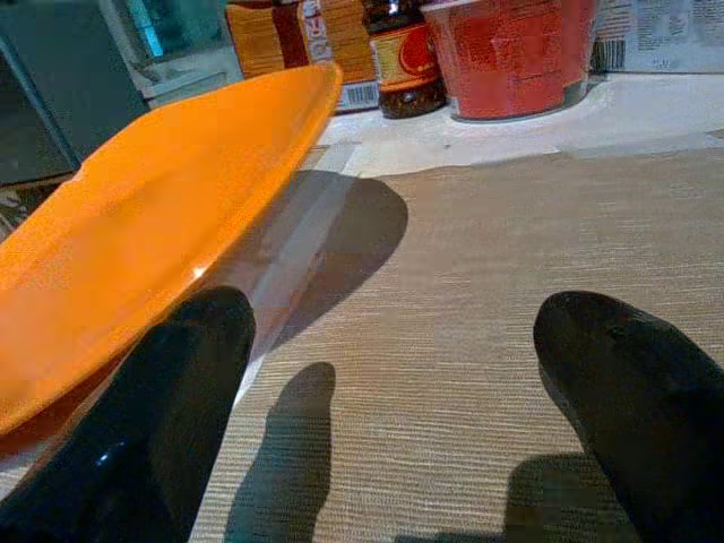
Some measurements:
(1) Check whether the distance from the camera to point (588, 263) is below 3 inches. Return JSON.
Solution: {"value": false}
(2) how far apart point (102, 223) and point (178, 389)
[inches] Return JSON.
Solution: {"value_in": 9.3}
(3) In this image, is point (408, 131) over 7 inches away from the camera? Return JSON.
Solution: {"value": true}
